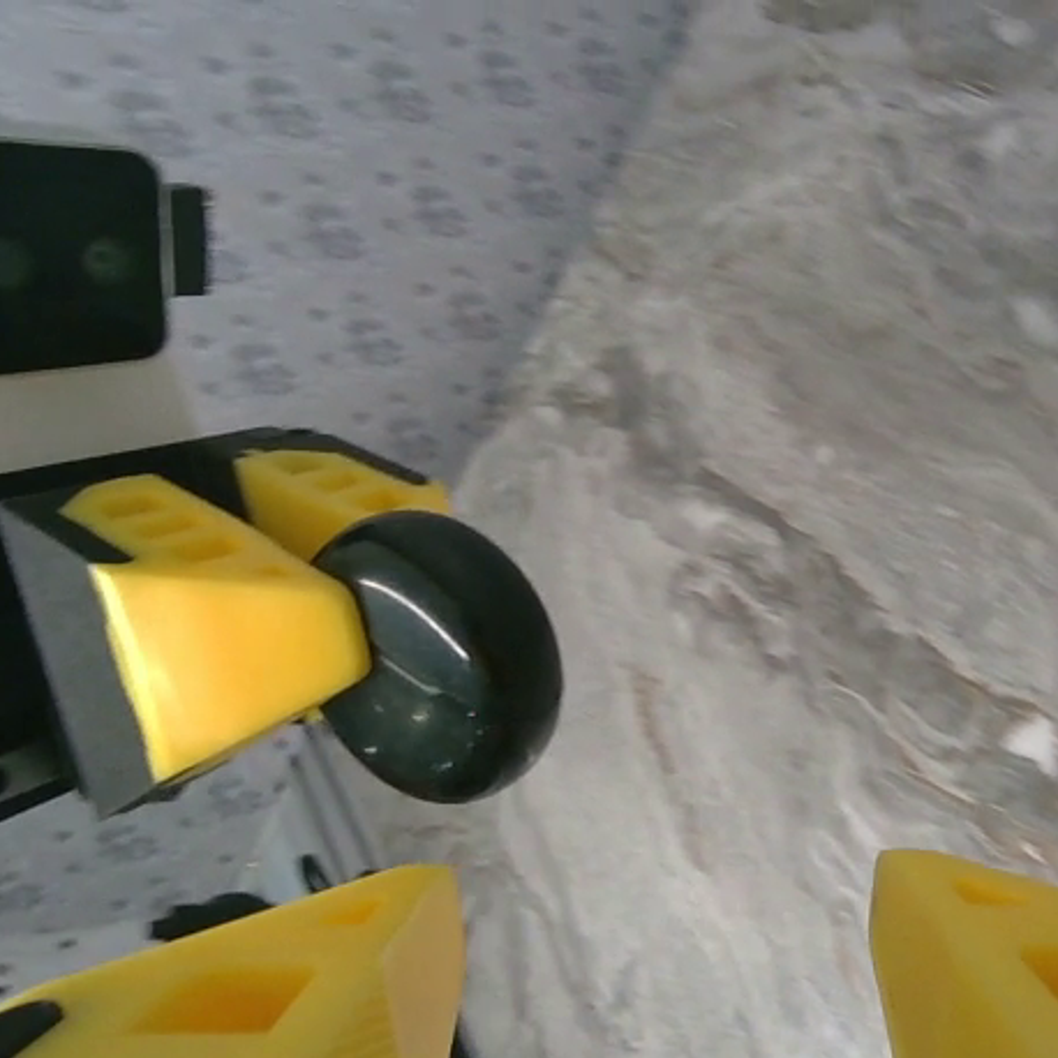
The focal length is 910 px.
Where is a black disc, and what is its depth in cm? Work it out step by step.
Pixel: (453, 714)
Edges: (434, 514), (447, 802)
Size in pixels = sqrt((447 - 434)^2 + (802 - 514)^2) = 288 px
Physical size: about 4.6 cm
Distance from the camera = focal length * physical size / size in pixels = 910 * 4.6 / 288 = 14.5 cm
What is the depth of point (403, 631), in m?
0.14
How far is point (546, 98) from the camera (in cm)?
73.2
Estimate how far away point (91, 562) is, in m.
0.13
